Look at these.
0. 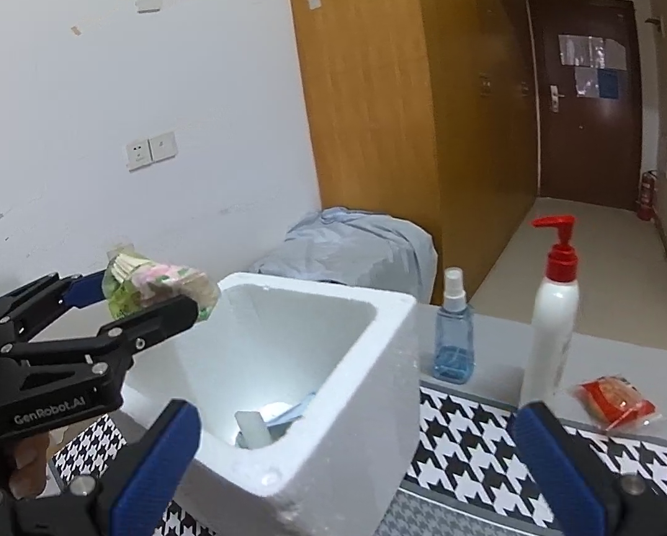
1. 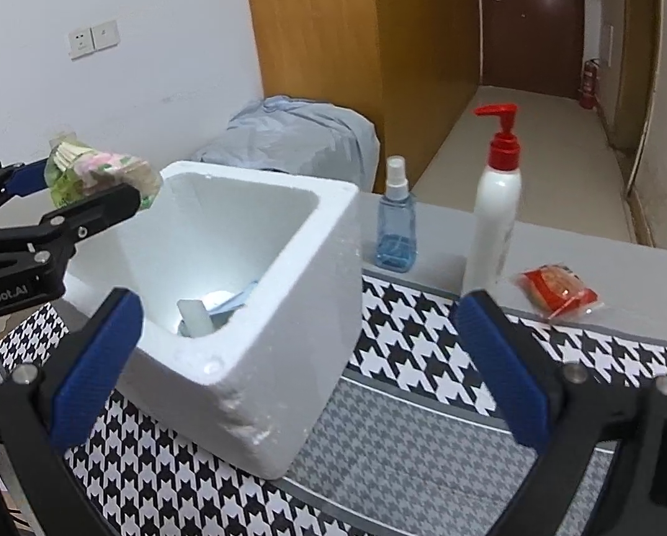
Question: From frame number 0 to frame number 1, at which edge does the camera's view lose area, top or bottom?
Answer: top

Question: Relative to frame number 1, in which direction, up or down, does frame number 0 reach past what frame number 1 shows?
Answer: up

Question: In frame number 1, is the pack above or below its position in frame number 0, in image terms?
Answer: above

